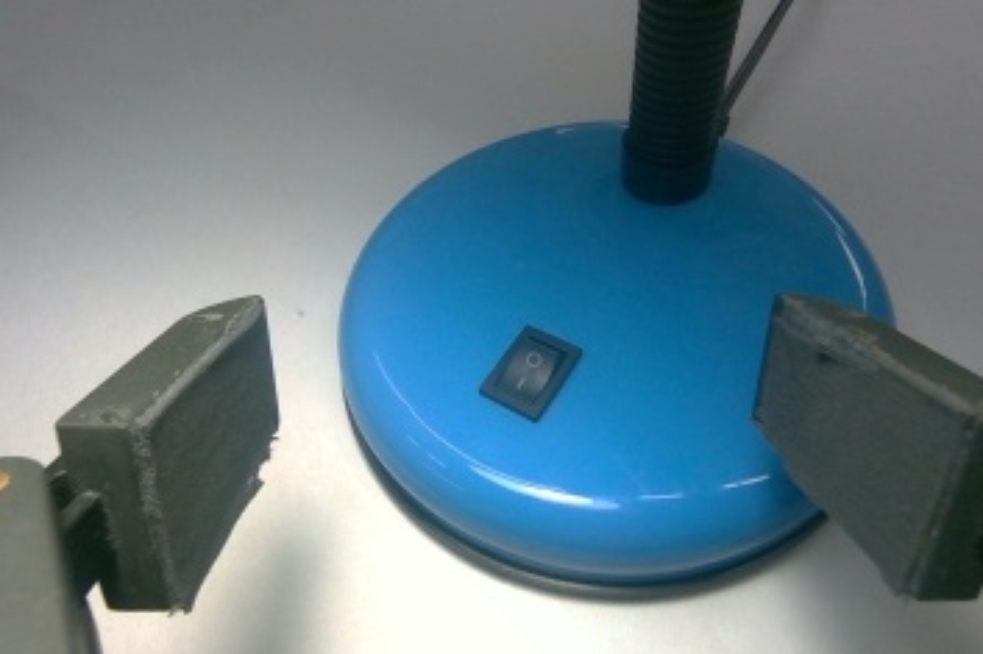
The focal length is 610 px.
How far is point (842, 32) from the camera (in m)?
0.238
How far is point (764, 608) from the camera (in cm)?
12.5
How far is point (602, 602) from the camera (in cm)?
12.9
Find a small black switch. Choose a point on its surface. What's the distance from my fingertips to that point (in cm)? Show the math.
Where the fingertips would meet: pixel (520, 368), depth ≈ 11.2 cm
Small black switch: pixel (533, 368), depth ≈ 13.6 cm
Forward = object depth - fingertip depth = 13.6 - 11.2 = 2.4 cm
Right of the fingertips ≈ 0.5 cm
Down from the fingertips ≈ 0.1 cm
Total distance = √(forward² + right² + down²) = √(2.4² + 0.5² + 0.1²) = 2.5 cm
